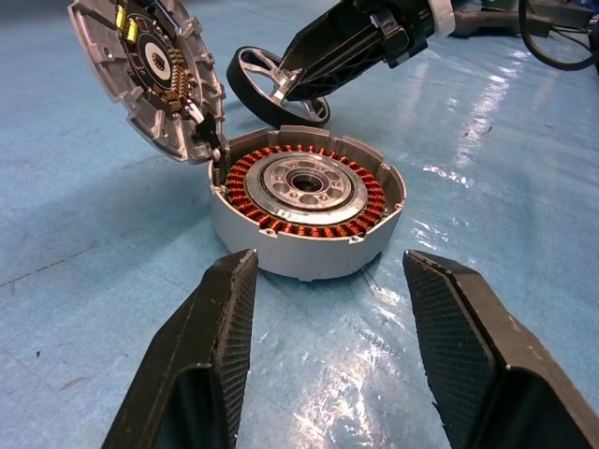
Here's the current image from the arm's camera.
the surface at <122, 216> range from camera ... 18.1 centimeters
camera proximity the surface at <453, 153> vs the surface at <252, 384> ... the surface at <252, 384>
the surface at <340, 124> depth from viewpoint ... 29.4 centimeters
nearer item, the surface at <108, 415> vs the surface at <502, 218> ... the surface at <108, 415>
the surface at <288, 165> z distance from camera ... 18.9 centimeters
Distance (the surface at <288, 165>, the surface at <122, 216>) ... 8.7 centimeters
